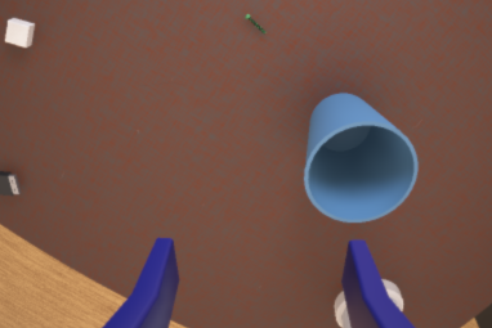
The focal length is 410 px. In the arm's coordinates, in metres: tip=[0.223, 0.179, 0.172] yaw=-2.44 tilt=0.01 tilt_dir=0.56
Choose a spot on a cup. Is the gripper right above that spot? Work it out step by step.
Cup: at (356, 161)
Where the gripper would land: (265, 50)
Error right in the picture ≈ 0.087 m
Error up in the picture ≈ -0.097 m
Picture right, in the arm's axes = (cos(yaw), sin(yaw)) = (cos(-2.44), sin(-2.44)) = (-0.764, -0.645)
Picture up, in the arm's axes = (-sin(yaw), cos(yaw)) = (0.645, -0.764)
Move = error right × picture right + error up × picture up = 0.087 × (-0.764, -0.645) + (-0.097) × (0.645, -0.764) = (-0.129, 0.018) m
Goal = tip + move = (0.223, 0.179) + (-0.129, 0.018) = (0.094, 0.197) m
Length of the move = √((-0.129)² + 0.018²) = 0.130 m
Lined up (within 0.02 m)? 0.130 ≥ 0.02, so no
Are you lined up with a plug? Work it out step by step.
Plug: at (5, 183)
Where the gripper would land: (265, 50)
Error right in the picture ≈ -0.303 m
Error up in the picture ≈ -0.140 m
Picture right, in the arm's axes = (cos(yaw), sin(yaw)) = (cos(-2.44), sin(-2.44)) = (-0.764, -0.645)
Picture up, in the arm's axes = (-sin(yaw), cos(yaw)) = (0.645, -0.764)
Move = error right × picture right + error up × picture up = -0.303 × (-0.764, -0.645) + (-0.140) × (0.645, -0.764) = (0.141, 0.302) m
Goal = tip + move = (0.223, 0.179) + (0.141, 0.302) = (0.364, 0.481) m
Length of the move = √(0.141² + 0.302²) = 0.333 m
Lined up (within 0.02 m)? 0.333 ≥ 0.02, so no
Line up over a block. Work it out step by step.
Block: at (19, 32)
Where the gripper would land: (265, 50)
Error right in the picture ≈ -0.234 m
Error up in the picture ≈ 0.031 m
Picture right, in the arm's axes = (cos(yaw), sin(yaw)) = (cos(-2.44), sin(-2.44)) = (-0.764, -0.645)
Picture up, in the arm's axes = (-sin(yaw), cos(yaw)) = (0.645, -0.764)
Move = error right × picture right + error up × picture up = -0.234 × (-0.764, -0.645) + 0.031 × (0.645, -0.764) = (0.199, 0.127) m
Goal = tip + move = (0.223, 0.179) + (0.199, 0.127) = (0.422, 0.306) m
Length of the move = √(0.199² + 0.127²) = 0.236 m
Lined up to begin with (within 0.02 m)? 0.236 ≥ 0.02, so no
